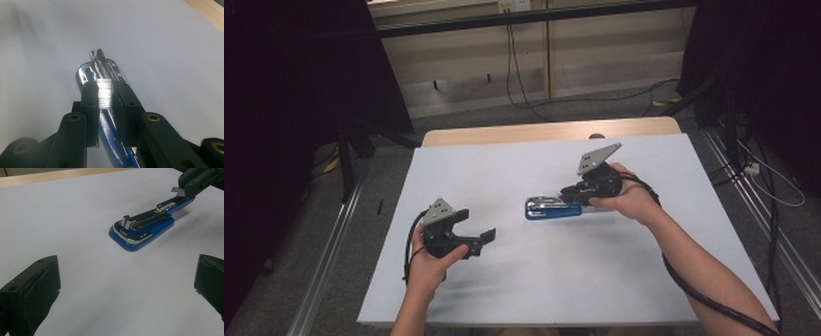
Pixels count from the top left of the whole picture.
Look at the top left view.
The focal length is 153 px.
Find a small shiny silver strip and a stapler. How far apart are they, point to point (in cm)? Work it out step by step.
Small shiny silver strip: at (103, 94), depth ~ 9.6 cm
Stapler: at (96, 72), depth ~ 18.6 cm
Difference across the image ~ 2.1 cm
Depth difference = 18.6 - 9.6 = 9.0 cm
Total distance = sqrt(difference across the image**2 + depth difference**2) = sqrt(2.1**2 + 9.0**2) = 9.2 cm
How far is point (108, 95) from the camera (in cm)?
9.6
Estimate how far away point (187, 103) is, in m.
0.191
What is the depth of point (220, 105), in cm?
19.0
